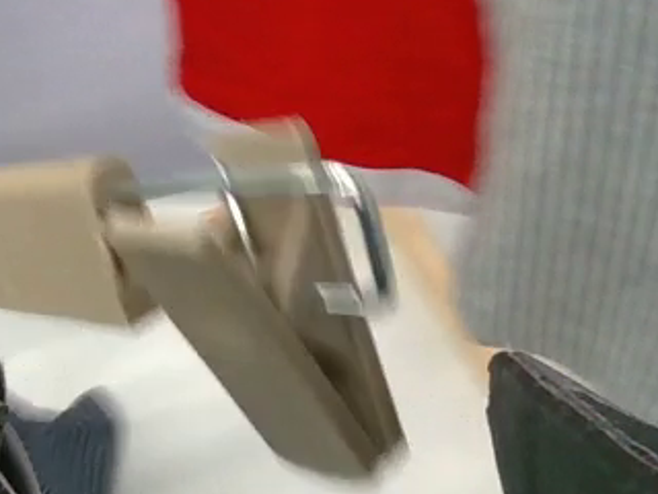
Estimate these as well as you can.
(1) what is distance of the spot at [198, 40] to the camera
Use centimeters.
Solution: 32.9cm
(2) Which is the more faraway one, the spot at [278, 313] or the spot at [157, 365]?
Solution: the spot at [157, 365]
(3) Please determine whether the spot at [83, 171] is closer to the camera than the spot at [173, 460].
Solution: yes
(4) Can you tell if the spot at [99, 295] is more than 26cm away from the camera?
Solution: no
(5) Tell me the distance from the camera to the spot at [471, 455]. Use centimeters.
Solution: 55.9cm
